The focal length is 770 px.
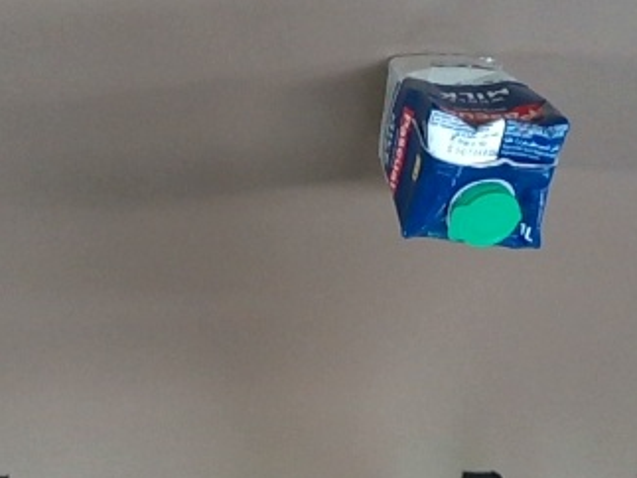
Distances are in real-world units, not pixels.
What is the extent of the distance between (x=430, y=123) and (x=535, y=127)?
4.6 cm

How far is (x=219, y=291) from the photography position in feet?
2.01

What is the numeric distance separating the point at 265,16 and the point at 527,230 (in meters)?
0.25

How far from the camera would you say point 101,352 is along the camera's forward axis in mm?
645

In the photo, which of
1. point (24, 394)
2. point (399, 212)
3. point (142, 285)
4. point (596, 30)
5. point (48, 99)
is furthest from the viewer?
point (24, 394)

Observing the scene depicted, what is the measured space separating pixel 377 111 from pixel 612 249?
0.21 m

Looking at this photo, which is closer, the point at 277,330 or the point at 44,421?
the point at 277,330

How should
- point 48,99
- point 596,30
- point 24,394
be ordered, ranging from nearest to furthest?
1. point 596,30
2. point 48,99
3. point 24,394

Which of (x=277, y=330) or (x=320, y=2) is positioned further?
(x=277, y=330)

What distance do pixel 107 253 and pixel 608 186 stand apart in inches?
15.14

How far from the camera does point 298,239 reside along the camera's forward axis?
591 millimetres

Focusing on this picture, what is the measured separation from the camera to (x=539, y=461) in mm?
668

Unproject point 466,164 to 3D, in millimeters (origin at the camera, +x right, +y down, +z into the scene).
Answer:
(66, -33, 342)

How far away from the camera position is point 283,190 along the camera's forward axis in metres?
0.57

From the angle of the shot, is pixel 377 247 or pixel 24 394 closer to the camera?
pixel 377 247

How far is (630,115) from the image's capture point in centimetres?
53.7

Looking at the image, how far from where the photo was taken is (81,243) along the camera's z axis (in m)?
0.60

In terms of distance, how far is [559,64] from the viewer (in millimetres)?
524

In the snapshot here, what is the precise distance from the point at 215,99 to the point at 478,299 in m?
0.25

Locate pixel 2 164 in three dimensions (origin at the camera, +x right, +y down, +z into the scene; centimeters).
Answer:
(-24.4, -5.7, 57.7)

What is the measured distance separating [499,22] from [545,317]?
0.766 feet

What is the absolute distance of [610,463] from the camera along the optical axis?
664mm

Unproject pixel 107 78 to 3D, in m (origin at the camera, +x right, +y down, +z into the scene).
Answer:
(-0.154, -0.117, 0.545)
